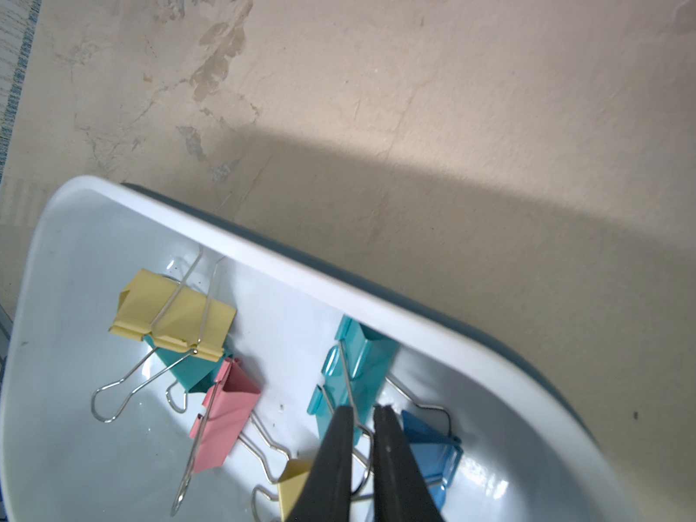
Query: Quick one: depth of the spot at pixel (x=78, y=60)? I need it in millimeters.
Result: 306 mm
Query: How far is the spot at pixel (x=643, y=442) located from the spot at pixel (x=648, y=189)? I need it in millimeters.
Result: 88 mm
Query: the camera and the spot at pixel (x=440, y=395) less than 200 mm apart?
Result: yes
